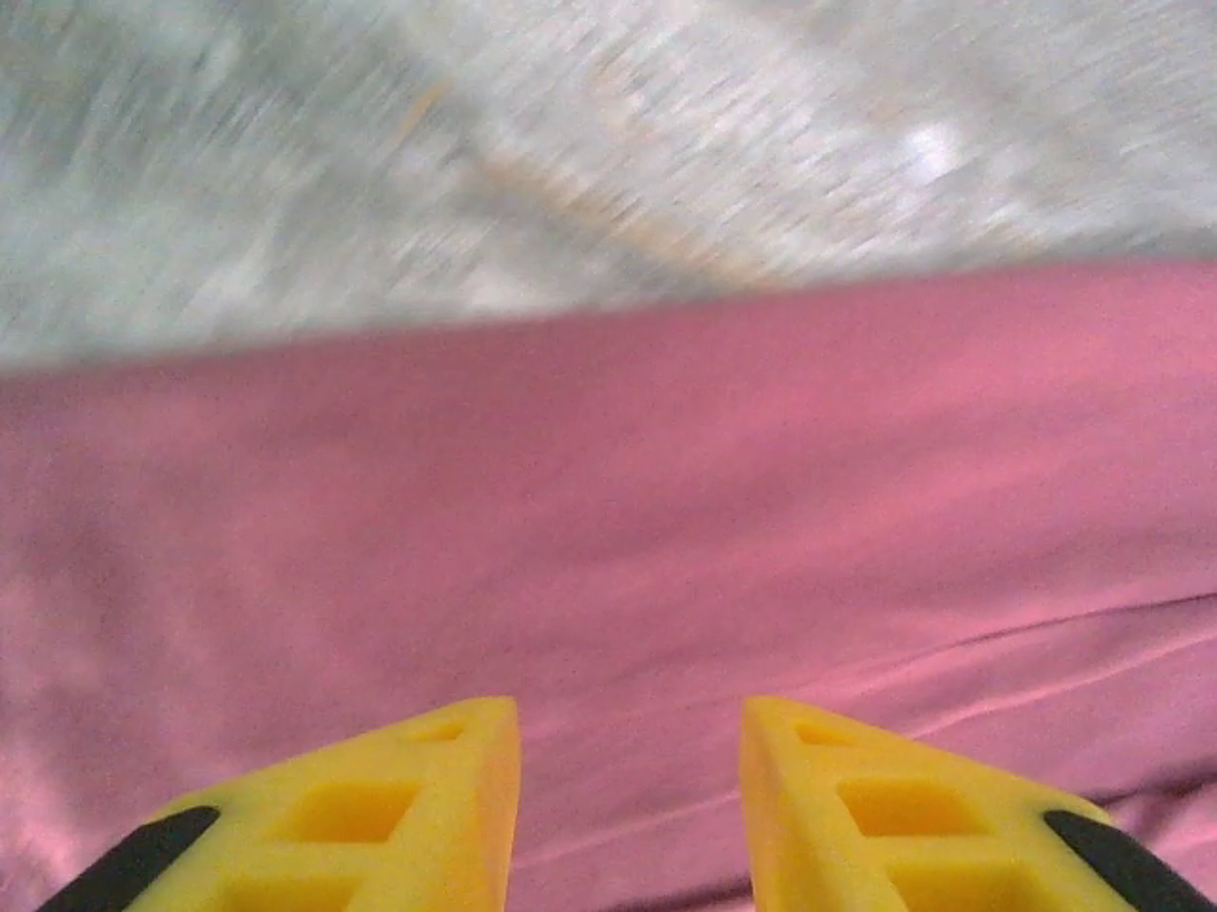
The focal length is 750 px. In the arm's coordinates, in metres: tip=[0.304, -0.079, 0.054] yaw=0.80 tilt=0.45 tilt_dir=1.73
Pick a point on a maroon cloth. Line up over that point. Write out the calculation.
Maroon cloth: at (915, 508)
Where the gripper would land: (561, 631)
Gap right in the image ≈ 0.072 m
Gap up in the image ≈ 0.019 m
Image right, in the arm's axes = (cos(yaw), sin(yaw)) = (cos(0.80), sin(0.80)) = (0.697, 0.717)
Image up, in the arm's axes = (-sin(yaw), cos(yaw)) = (-0.717, 0.697)
Move = gap right · image right + gap up · image up = 0.072 · (0.697, 0.717) + 0.019 · (-0.717, 0.697) = (0.037, 0.065) m
Goal = tip + move = (0.304, -0.079) + (0.037, 0.065) = (0.341, -0.014) m
Distance to move = √(0.037² + 0.065²) = 0.075 m
Already lined up (within 0.02 m)? 0.075 ≥ 0.02, so no
